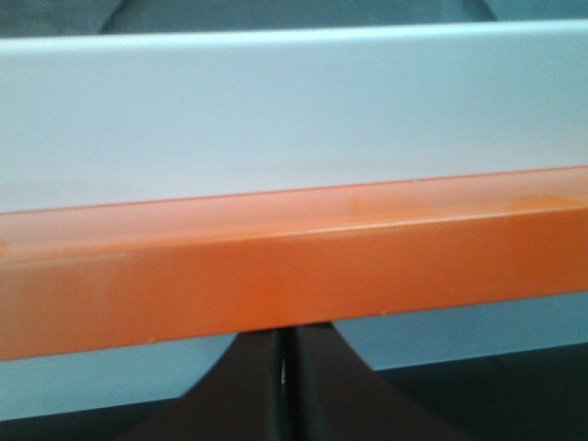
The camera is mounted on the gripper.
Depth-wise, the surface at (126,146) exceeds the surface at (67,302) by 26 mm.
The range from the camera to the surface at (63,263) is 85 mm.
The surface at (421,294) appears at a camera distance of 96 mm.
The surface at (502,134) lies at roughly 125 mm from the camera.
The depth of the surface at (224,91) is 109 mm.
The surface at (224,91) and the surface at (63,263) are 52 mm apart.
